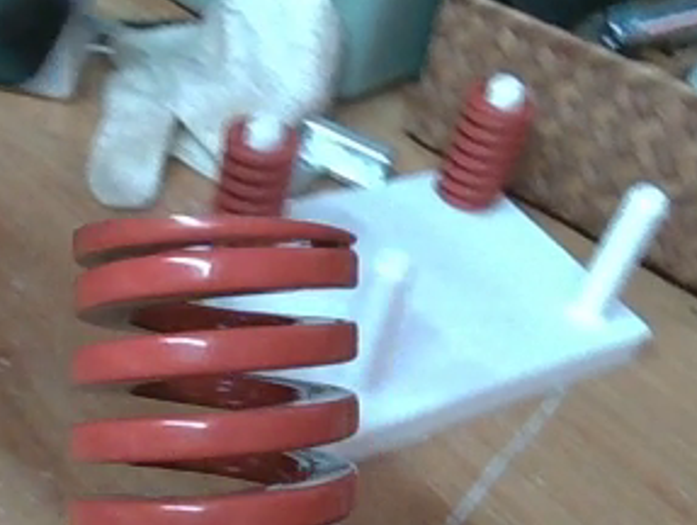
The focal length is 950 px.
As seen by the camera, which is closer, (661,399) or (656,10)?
(661,399)

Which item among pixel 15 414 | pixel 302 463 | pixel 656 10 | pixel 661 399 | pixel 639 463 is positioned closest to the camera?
pixel 302 463

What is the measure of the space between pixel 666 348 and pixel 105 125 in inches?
10.27

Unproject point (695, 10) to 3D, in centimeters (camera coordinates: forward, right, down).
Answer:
(44.1, 15.1, -11.0)

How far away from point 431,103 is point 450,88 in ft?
0.046

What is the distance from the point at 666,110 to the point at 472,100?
0.264ft

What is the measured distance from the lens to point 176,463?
0.084 m

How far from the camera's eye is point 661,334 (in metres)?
0.430

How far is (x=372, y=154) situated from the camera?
1.471 ft

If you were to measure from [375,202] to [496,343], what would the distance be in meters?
0.090

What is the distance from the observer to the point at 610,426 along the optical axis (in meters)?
0.377

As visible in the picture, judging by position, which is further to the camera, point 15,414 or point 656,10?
point 656,10

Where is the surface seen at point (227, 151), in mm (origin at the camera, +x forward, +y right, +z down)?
(344, -45, -40)

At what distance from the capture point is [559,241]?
1.513 feet

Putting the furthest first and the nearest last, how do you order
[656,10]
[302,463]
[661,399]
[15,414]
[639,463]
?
[656,10] → [661,399] → [639,463] → [15,414] → [302,463]

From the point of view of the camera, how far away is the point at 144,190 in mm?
409

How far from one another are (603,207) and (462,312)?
0.108 meters

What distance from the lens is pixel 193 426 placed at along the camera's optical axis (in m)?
0.080

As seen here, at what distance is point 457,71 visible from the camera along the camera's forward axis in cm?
46.6

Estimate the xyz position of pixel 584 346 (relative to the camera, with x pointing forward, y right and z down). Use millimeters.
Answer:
(384, 90, 33)

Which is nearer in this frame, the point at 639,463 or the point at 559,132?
the point at 639,463

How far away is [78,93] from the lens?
0.464 meters

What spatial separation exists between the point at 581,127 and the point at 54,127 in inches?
9.55
